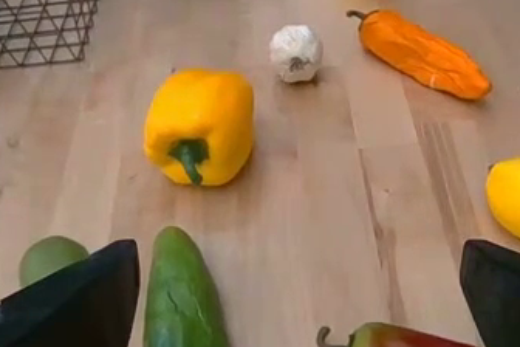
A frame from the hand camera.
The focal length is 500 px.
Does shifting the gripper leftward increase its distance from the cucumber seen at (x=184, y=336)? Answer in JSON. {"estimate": false}
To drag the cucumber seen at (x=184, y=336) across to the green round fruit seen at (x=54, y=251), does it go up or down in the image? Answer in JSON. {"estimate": "up"}
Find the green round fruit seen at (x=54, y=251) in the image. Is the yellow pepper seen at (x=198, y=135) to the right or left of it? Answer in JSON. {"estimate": "right"}
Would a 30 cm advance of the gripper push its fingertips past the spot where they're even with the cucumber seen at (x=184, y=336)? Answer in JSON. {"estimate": true}
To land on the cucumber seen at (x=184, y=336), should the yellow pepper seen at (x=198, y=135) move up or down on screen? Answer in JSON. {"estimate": "down"}
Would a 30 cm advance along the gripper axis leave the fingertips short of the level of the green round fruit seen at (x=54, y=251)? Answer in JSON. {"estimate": false}
